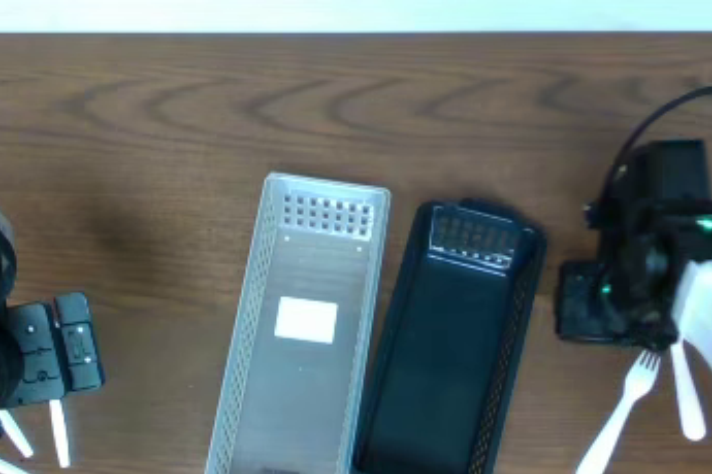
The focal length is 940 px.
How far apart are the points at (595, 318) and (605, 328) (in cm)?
1.2
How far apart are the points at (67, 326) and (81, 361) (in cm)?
2.5
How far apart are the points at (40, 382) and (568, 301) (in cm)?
43.9
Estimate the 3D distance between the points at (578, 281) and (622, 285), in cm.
7.5
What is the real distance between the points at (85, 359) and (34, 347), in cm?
3.7
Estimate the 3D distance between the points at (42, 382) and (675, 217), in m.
0.46
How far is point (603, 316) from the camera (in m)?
0.77
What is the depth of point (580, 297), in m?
0.79
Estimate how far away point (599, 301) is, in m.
0.76
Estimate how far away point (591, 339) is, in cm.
79.2
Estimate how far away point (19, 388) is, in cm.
61.3
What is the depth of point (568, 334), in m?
0.79
